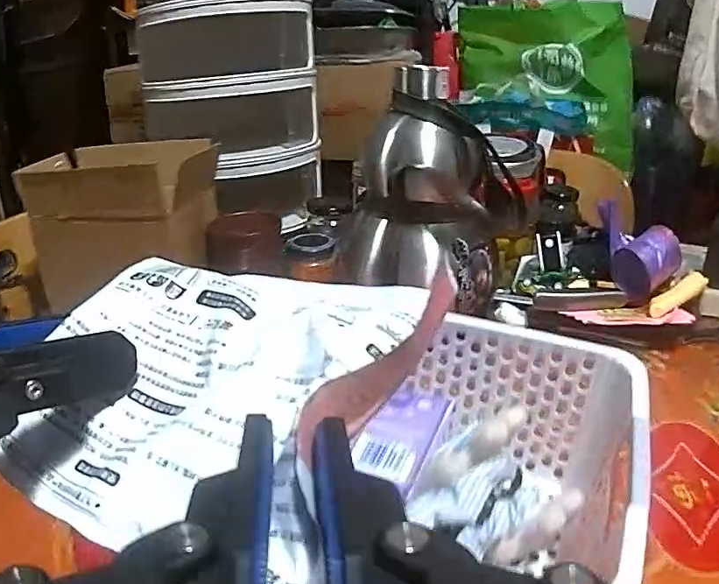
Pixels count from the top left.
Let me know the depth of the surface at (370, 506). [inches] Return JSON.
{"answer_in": 3.6}
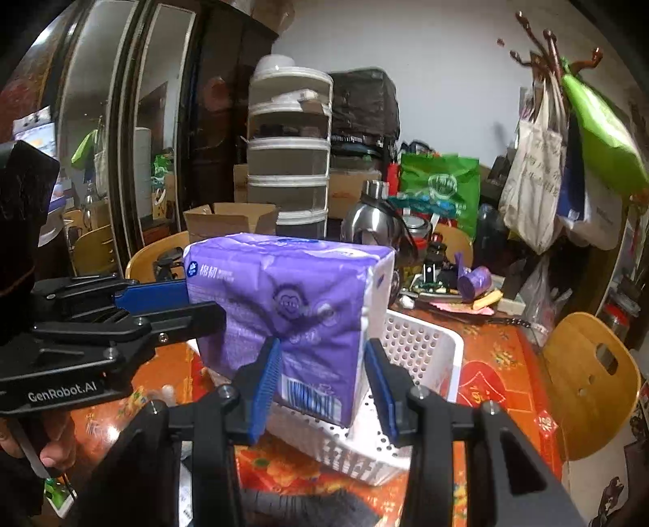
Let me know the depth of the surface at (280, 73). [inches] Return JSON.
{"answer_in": 18.1}
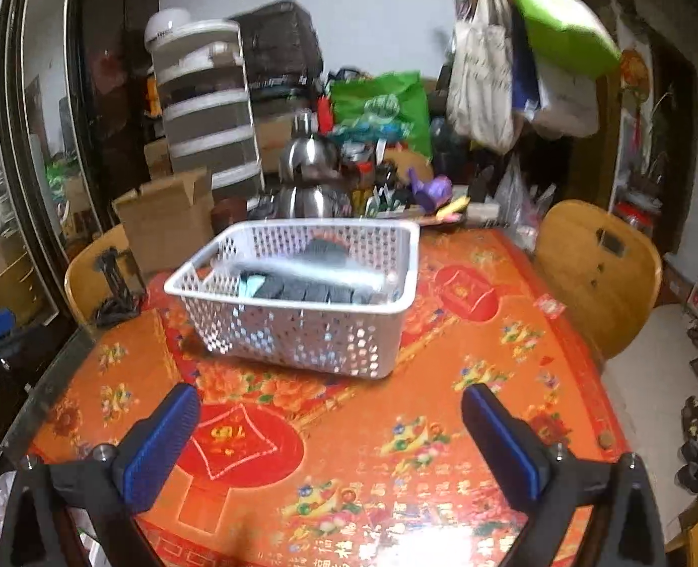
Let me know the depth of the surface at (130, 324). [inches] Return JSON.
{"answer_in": 18.9}
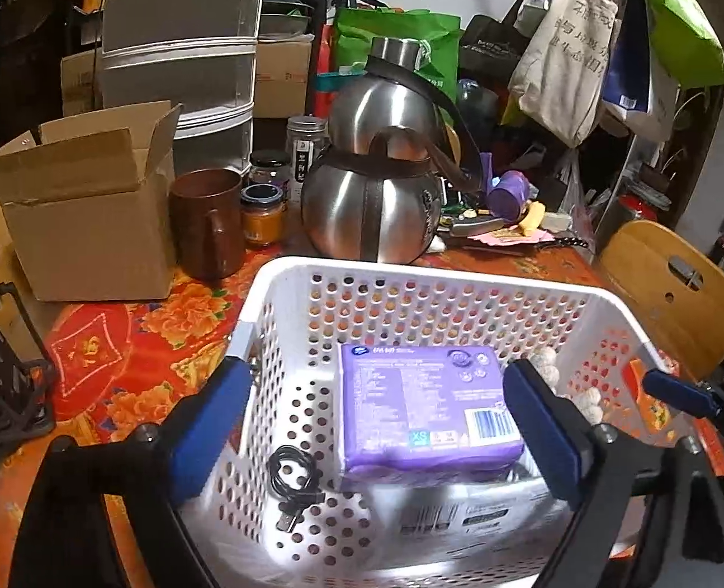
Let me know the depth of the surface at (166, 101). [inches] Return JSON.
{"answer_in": 11.8}
